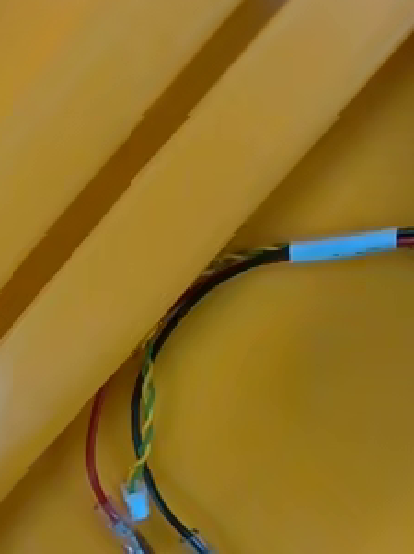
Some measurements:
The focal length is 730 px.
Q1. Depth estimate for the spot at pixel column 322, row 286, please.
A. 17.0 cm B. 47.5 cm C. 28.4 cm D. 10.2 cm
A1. A. 17.0 cm

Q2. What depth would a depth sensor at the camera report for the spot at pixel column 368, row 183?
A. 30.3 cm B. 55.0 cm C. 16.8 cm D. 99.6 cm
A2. C. 16.8 cm

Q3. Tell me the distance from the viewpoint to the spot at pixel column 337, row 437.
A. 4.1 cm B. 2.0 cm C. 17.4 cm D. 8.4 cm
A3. C. 17.4 cm

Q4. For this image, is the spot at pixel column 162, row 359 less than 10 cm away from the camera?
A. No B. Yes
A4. A. No

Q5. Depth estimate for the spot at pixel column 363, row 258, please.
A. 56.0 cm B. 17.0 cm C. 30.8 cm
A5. B. 17.0 cm

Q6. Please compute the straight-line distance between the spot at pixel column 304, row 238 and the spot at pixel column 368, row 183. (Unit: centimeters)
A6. 1.9 cm.

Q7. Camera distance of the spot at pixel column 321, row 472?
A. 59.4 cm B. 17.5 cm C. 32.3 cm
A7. B. 17.5 cm

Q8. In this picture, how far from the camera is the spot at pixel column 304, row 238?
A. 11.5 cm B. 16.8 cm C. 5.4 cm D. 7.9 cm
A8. B. 16.8 cm

